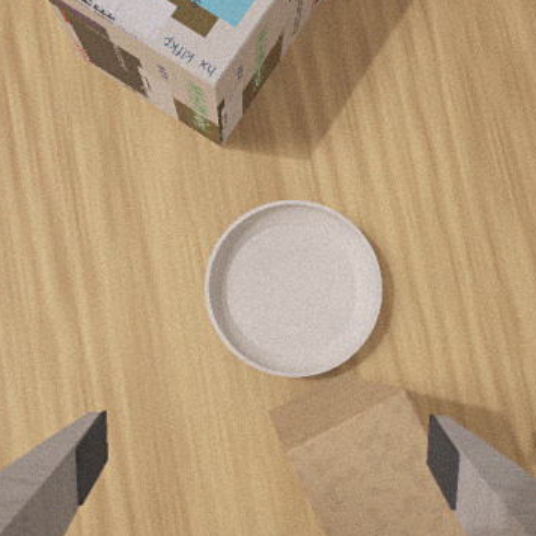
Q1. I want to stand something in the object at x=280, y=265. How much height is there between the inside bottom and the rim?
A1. ~1 centimetre

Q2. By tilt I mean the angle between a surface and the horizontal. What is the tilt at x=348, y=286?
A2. ~1°

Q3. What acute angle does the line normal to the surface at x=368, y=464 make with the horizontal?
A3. ~90°

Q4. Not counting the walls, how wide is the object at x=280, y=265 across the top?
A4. ~8 centimetres

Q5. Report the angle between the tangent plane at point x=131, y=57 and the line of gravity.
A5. ~0°

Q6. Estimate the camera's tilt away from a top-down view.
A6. ~9°

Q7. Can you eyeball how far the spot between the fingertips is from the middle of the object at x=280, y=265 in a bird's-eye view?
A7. ~5 centimetres

